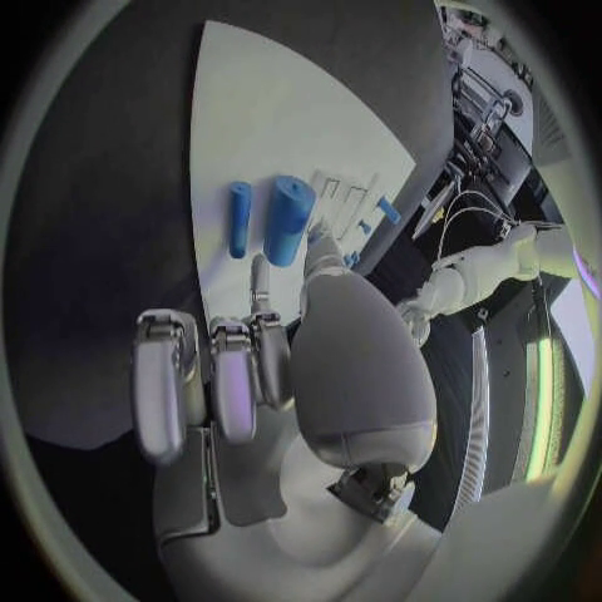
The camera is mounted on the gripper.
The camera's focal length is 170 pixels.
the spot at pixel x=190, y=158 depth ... 0.07 m
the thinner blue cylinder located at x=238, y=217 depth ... 0.10 m
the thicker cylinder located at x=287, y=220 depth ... 0.12 m
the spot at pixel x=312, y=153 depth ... 0.12 m
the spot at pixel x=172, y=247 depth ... 0.10 m
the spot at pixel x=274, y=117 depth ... 0.08 m
